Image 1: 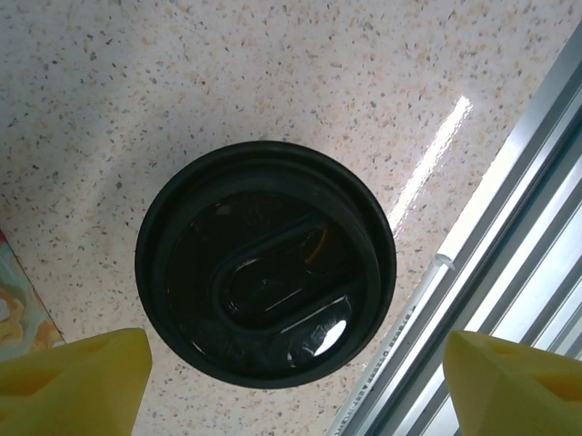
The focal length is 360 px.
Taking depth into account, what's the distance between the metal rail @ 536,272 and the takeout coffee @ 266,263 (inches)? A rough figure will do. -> A straight line from the metal rail @ 536,272 to the takeout coffee @ 266,263 would be 8 inches long.
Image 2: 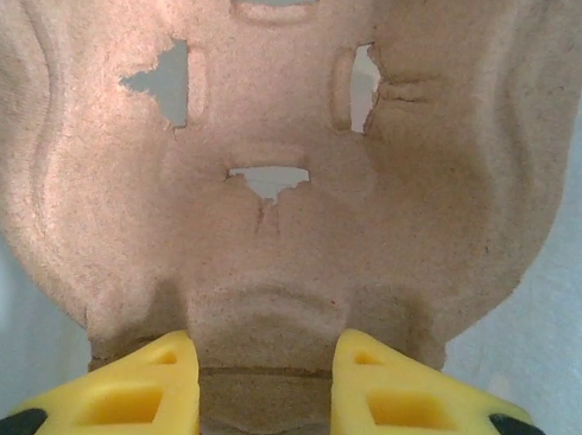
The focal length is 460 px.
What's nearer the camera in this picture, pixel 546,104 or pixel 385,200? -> Comparing pixel 546,104 with pixel 385,200, the nearer to the camera is pixel 546,104.
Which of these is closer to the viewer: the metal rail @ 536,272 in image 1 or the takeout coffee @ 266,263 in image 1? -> Comparing how far the metal rail @ 536,272 in image 1 and the takeout coffee @ 266,263 in image 1 are from the camera, the nearer is the takeout coffee.
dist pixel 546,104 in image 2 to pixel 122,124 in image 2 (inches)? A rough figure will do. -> Pixel 546,104 in image 2 and pixel 122,124 in image 2 sit about 3 inches from each other.
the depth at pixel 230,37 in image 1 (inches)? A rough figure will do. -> The z-distance from the camera to pixel 230,37 in image 1 is 8 inches.
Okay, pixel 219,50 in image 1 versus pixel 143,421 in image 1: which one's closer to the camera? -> Of pixel 219,50 in image 1 and pixel 143,421 in image 1, the one in front from the camera's view is pixel 219,50 in image 1.
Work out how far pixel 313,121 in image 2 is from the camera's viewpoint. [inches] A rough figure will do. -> From the lens, pixel 313,121 in image 2 is about 4 inches away.
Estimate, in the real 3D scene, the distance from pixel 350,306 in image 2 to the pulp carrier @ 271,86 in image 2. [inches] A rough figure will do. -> A string stretched from pixel 350,306 in image 2 to the pulp carrier @ 271,86 in image 2 would measure 2 inches.
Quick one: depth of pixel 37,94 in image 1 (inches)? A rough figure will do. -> Along the camera's viewing axis, pixel 37,94 in image 1 is 8 inches out.
